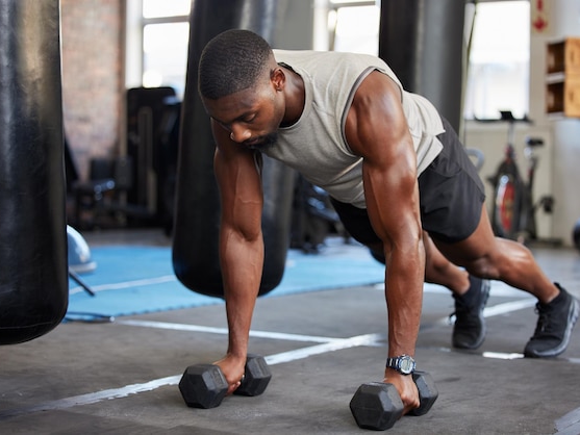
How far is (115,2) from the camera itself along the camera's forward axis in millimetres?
10578

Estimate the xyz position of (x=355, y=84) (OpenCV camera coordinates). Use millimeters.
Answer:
(136, -275, 1974)

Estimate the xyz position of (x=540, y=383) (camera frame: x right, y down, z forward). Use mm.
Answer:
(627, 415, 2378)

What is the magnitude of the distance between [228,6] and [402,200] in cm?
98

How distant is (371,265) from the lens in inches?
242

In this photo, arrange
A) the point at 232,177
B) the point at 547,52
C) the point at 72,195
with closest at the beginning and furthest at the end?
the point at 232,177
the point at 547,52
the point at 72,195

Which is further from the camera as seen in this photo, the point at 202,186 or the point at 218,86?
the point at 202,186

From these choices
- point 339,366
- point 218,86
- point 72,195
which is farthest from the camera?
point 72,195

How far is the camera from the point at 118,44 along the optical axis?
1062 centimetres

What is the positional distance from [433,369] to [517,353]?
0.40 m

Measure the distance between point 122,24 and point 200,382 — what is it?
9086 millimetres

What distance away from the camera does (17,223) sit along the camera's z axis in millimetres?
1853

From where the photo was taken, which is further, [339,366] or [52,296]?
[339,366]

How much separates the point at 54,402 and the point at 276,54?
0.92m

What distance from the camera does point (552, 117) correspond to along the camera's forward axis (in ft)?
25.3

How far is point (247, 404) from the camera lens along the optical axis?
212 cm

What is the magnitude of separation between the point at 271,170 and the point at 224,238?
0.60m

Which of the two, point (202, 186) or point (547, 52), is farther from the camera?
point (547, 52)

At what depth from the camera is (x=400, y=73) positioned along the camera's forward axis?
3069 millimetres

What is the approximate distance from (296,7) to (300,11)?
36cm

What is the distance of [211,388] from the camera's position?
205 cm

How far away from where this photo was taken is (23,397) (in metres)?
2.19

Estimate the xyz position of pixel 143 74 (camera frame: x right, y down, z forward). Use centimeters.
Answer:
(-166, -161, 1076)
